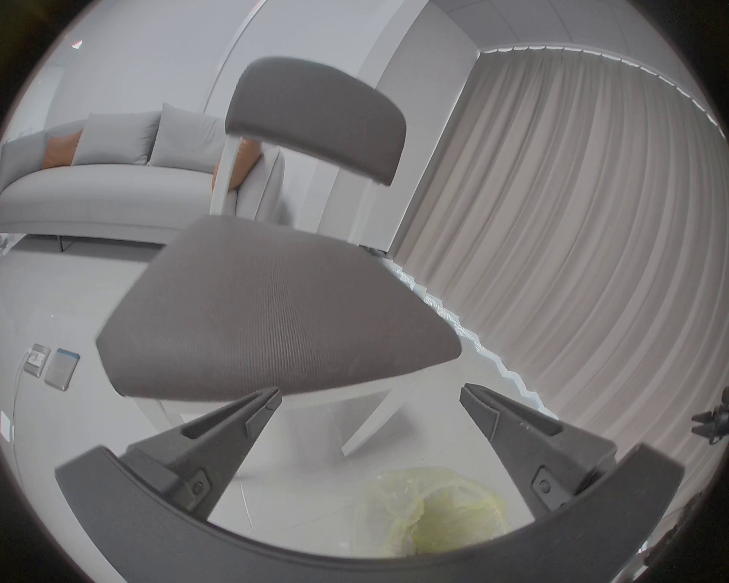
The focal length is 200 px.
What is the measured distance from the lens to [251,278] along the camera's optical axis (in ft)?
0.605

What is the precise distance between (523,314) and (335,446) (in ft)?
4.322

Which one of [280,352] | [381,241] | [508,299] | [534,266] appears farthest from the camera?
[381,241]

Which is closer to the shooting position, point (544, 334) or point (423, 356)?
point (423, 356)

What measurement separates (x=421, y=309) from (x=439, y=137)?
226.3cm

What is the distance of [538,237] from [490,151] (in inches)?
33.42

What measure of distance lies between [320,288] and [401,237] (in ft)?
6.523

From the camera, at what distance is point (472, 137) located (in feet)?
4.452

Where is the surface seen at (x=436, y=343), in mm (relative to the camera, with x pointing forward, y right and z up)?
(224, 85, -61)

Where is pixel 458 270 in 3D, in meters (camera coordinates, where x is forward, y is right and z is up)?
(1.527, 0.769, 0.188)

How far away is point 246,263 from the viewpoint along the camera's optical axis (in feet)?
0.666

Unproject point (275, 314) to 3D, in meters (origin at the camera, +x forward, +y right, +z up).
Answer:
(0.158, -0.077, -0.018)

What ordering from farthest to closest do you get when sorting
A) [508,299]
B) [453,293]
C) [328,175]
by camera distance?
[453,293]
[508,299]
[328,175]

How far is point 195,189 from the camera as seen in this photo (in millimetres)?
589

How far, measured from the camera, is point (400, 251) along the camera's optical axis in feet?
6.781

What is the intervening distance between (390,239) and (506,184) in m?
1.280

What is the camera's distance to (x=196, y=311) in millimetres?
120

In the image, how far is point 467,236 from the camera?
1440 mm

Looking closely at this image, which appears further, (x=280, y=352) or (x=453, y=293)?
(x=453, y=293)

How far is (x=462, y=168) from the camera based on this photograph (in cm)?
147.1

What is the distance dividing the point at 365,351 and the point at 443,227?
1755 millimetres

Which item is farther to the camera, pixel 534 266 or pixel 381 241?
pixel 381 241

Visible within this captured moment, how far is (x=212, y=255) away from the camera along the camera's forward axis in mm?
187
